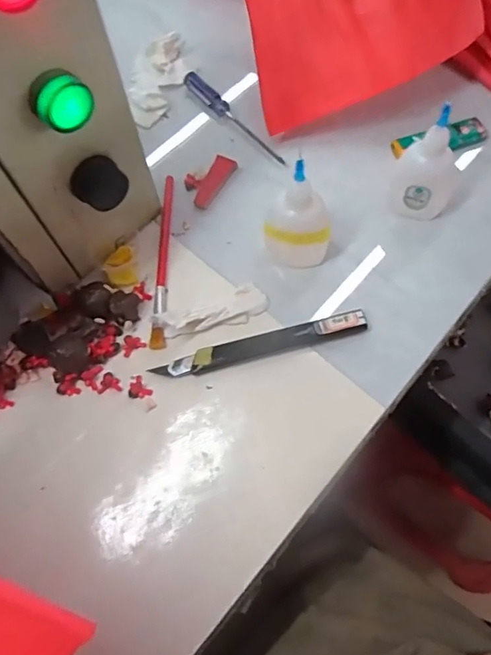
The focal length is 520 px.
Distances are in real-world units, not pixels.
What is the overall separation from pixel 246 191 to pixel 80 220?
13.1 centimetres

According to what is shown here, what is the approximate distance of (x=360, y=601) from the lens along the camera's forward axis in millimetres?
446

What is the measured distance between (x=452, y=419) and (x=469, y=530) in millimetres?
587

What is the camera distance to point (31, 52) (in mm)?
243

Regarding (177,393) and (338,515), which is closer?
(177,393)

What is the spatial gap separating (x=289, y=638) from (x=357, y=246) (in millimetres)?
295

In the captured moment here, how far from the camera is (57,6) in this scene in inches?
9.29

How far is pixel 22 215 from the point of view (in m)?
0.30

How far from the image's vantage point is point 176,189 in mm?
408

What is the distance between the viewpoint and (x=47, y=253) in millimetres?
337

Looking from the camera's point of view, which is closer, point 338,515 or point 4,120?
point 4,120

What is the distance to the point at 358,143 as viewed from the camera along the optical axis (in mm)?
415

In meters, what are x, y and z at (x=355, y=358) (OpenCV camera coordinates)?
(0.075, 0.021, 0.351)

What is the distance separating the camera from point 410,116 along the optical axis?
41.7 centimetres

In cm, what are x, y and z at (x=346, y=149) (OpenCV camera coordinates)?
(8.3, -14.7, 41.4)

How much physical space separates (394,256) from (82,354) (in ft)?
0.76

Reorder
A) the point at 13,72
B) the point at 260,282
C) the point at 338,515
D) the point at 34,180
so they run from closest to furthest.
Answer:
1. the point at 13,72
2. the point at 34,180
3. the point at 260,282
4. the point at 338,515

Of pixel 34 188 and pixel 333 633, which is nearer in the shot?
pixel 34 188

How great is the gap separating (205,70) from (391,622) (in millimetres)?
495

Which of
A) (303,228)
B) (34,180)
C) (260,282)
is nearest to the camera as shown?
(34,180)

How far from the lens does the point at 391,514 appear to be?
2.923ft

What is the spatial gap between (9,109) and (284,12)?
0.23 m

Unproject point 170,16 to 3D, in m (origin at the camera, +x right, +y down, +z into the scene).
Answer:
(-0.074, -0.305, 0.492)
